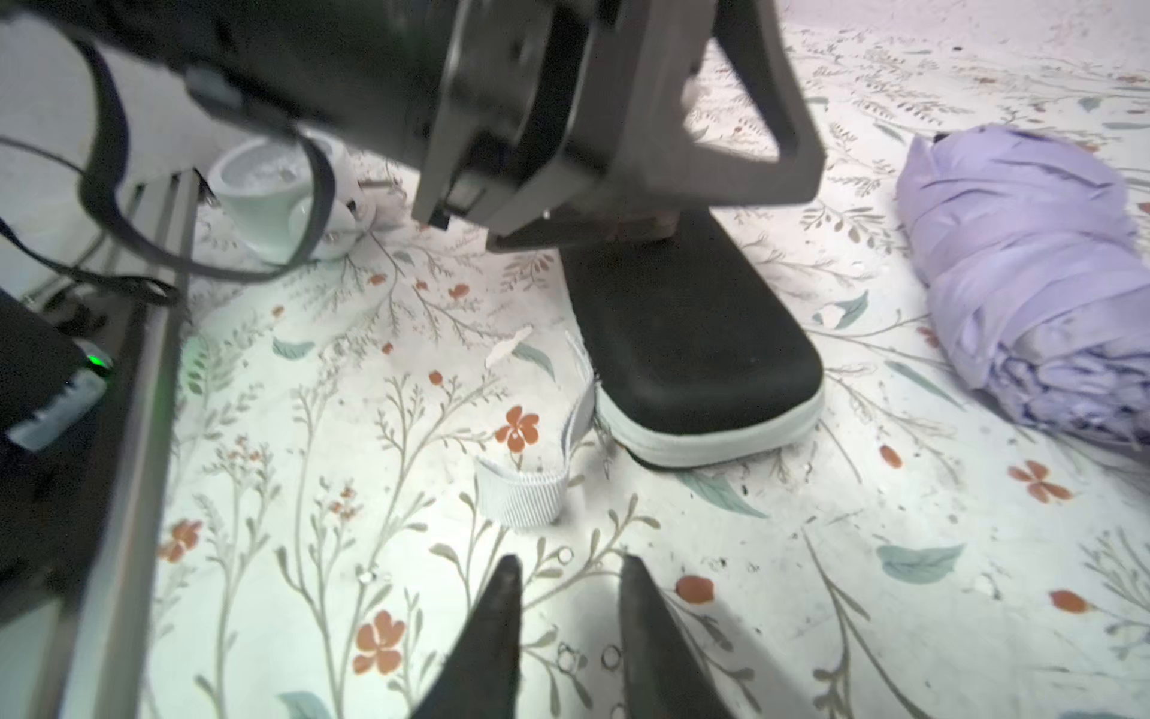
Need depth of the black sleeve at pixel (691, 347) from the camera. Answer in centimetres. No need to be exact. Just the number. 14
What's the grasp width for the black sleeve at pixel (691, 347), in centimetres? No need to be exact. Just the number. 8
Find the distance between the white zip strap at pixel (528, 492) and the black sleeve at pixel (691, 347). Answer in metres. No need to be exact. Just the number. 0.07
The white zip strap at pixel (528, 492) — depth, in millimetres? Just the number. 131
